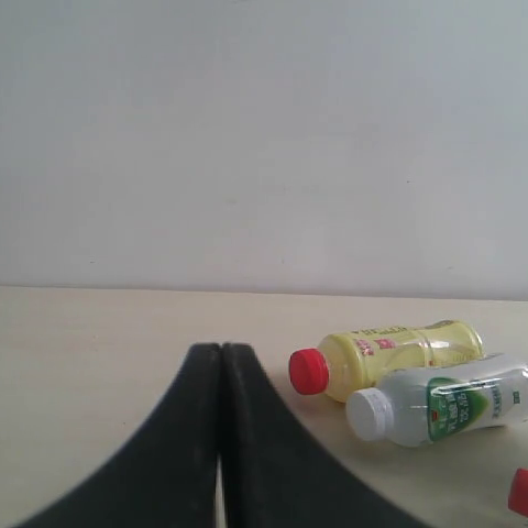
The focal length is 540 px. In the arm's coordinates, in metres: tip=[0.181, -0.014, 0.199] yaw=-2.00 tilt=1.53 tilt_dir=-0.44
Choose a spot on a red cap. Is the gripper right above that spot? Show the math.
Red cap: pixel (308, 373)
Going straight down, the gripper lands: below the image
Offset right in the image ≈ 0.099 m
Offset up in the image ≈ 0.308 m
Image right, in the arm's axes = (cos(yaw), sin(yaw)) = (cos(-2.00), sin(-2.00)) = (-0.416, -0.909)
Image up, in the arm's axes = (-sin(yaw), cos(yaw)) = (0.909, -0.416)
Move = offset right × image right + offset up × image up = 0.099 × (-0.416, -0.909) + 0.308 × (0.909, -0.416) = (0.239, -0.218) m
Target = tip + move = (0.181, -0.014) + (0.239, -0.218) = (0.420, -0.232) m
Distance to move = √(0.239² + (-0.218)²) = 0.323 m
Lined up (within 0.02 m)? 0.323 ≥ 0.02, so no
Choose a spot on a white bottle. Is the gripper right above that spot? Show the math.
White bottle: pixel (416, 406)
Going straight down, the gripper lands: below the image
Offset right in the image ≈ 0.175 m
Offset up in the image ≈ 0.253 m
Image right, in the arm's axes = (cos(yaw), sin(yaw)) = (cos(-2.00), sin(-2.00)) = (-0.416, -0.909)
Image up, in the arm's axes = (-sin(yaw), cos(yaw)) = (0.909, -0.416)
Move = offset right × image right + offset up × image up = 0.175 × (-0.416, -0.909) + 0.253 × (0.909, -0.416) = (0.157, -0.264) m
Target = tip + move = (0.181, -0.014) + (0.157, -0.264) = (0.338, -0.278) m
Distance to move = √(0.157² + (-0.264)²) = 0.307 m
Lined up (within 0.02 m)? 0.307 ≥ 0.02, so no
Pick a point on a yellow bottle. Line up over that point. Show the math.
Yellow bottle: pixel (348, 362)
Going straight down, the gripper lands: below the image
Offset right in the image ≈ 0.133 m
Offset up in the image ≈ 0.310 m
Image right, in the arm's axes = (cos(yaw), sin(yaw)) = (cos(-2.00), sin(-2.00)) = (-0.416, -0.909)
Image up, in the arm's axes = (-sin(yaw), cos(yaw)) = (0.909, -0.416)
Move = offset right × image right + offset up × image up = 0.133 × (-0.416, -0.909) + 0.310 × (0.909, -0.416) = (0.226, -0.250) m
Target = tip + move = (0.181, -0.014) + (0.226, -0.250) = (0.407, -0.264) m
Distance to move = √(0.226² + (-0.250)²) = 0.337 m
Lined up already (within 0.02 m)? 0.337 ≥ 0.02, so no
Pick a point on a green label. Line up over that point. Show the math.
Green label: pixel (458, 402)
Going straight down, the gripper lands: below the image
Offset right in the image ≈ 0.213 m
Offset up in the image ≈ 0.262 m
Image right, in the arm's axes = (cos(yaw), sin(yaw)) = (cos(-2.00), sin(-2.00)) = (-0.416, -0.909)
Image up, in the arm's axes = (-sin(yaw), cos(yaw)) = (0.909, -0.416)
Move = offset right × image right + offset up × image up = 0.213 × (-0.416, -0.909) + 0.262 × (0.909, -0.416) = (0.150, -0.303) m
Target = tip + move = (0.181, -0.014) + (0.150, -0.303) = (0.331, -0.317) m
Distance to move = √(0.150² + (-0.303)²) = 0.338 m
Lined up already (within 0.02 m)? 0.338 ≥ 0.02, so no
